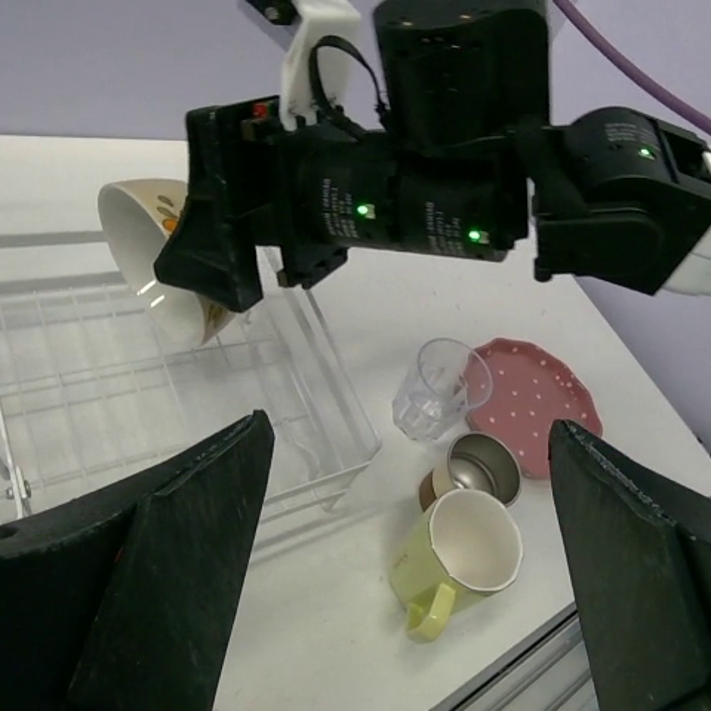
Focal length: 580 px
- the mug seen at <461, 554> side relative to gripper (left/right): right
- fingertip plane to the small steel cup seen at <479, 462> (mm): 209
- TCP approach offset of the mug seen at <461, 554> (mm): 103
